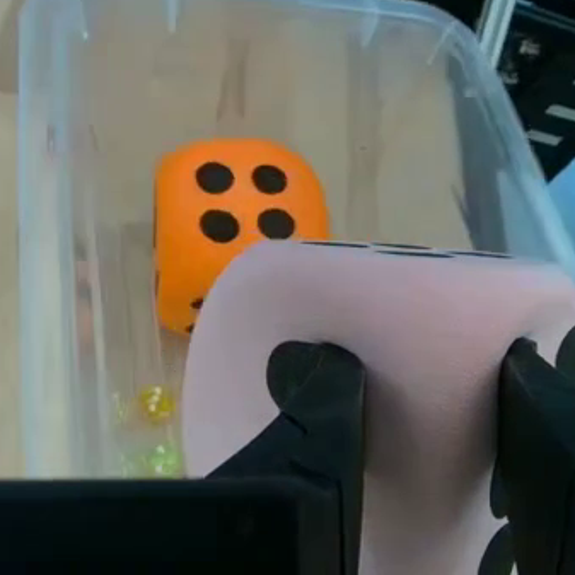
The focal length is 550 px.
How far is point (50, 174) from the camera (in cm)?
16.9
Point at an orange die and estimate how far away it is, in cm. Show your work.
Location: (241, 198)
Edge pixels: (153, 237), (326, 231)
Size in pixels = √((326 − 153)² + (237 − 231)²) = 173 px
True size ≈ 7.7 cm
Distance = focal length × true size ÷ size in pixels = 550 × 7.7 ÷ 173 = 24.5 cm
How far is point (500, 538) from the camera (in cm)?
10.0
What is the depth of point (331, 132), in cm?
40.4
